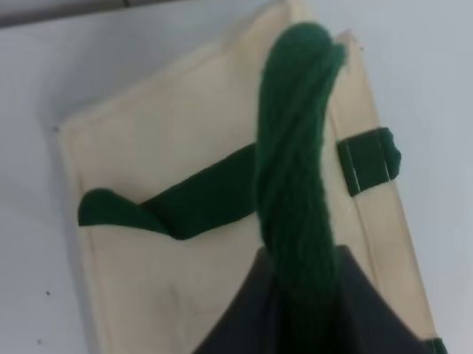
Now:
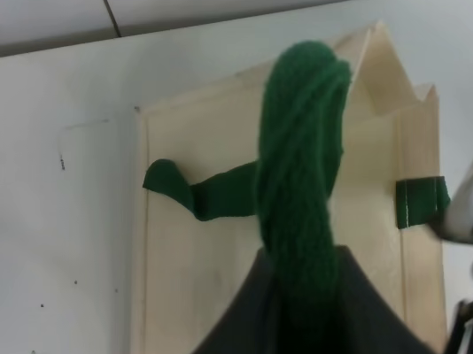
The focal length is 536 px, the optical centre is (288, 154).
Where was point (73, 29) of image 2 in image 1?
[74, 2]
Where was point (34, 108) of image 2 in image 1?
[33, 85]
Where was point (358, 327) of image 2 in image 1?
on the gripper
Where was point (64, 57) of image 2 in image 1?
[64, 31]
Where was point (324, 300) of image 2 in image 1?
on the gripper
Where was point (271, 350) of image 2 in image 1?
on the gripper
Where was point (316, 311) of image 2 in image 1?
on the gripper
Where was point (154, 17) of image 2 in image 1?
out of view
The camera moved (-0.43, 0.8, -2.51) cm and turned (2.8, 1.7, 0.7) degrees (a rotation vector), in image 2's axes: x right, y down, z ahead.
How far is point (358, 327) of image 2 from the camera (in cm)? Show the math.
Match in image 1: it moves with the camera, so can't triangulate
Depth ≈ 8.7 cm
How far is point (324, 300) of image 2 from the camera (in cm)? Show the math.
Match in image 1: it moves with the camera, so can't triangulate
Depth ≈ 9.6 cm
